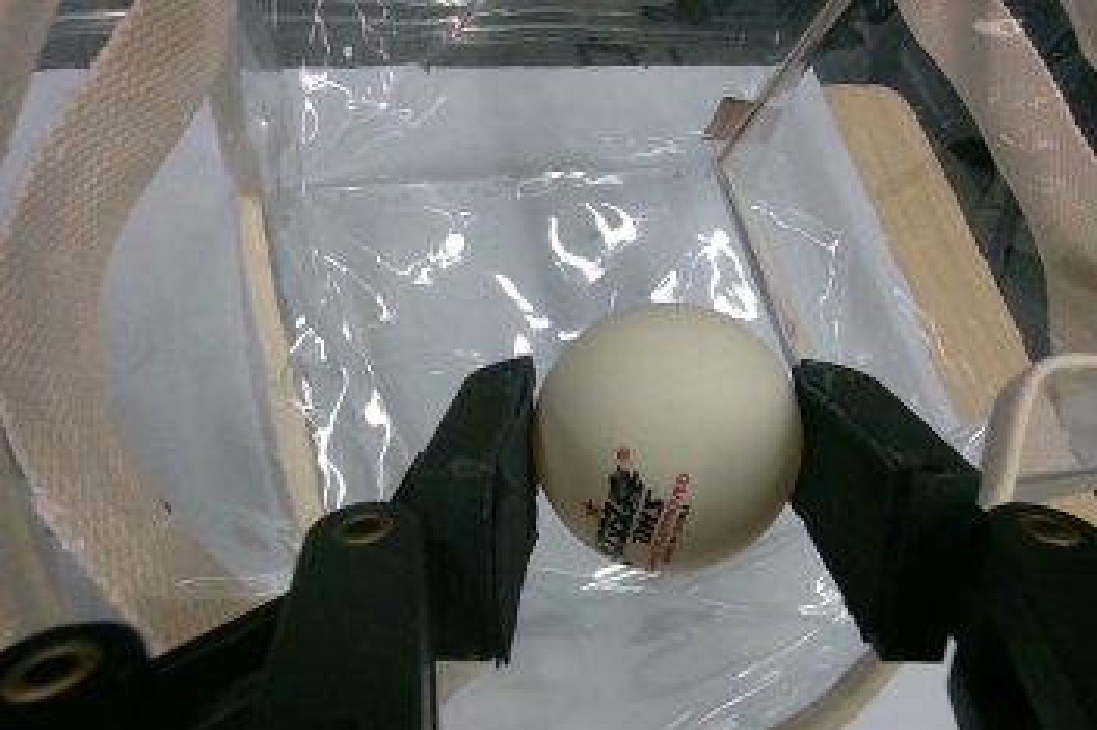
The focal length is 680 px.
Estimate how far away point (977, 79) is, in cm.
20.9
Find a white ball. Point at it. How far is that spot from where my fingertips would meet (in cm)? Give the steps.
Where the fingertips would meet: at (663, 413), depth ≈ 11.2 cm
White ball: at (668, 435), depth ≈ 7.3 cm
Forward = object depth − fingertip depth = 7.3 − 11.2 = -3.9 cm
Right of the fingertips ≈ -0.3 cm
Down from the fingertips ≈ 0.0 cm
Distance = √(forward² + right² + down²) = √((-3.9)² + (-0.3)² + 0.0²) = 3.9 cm
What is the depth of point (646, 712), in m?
0.270
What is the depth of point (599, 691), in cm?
26.8
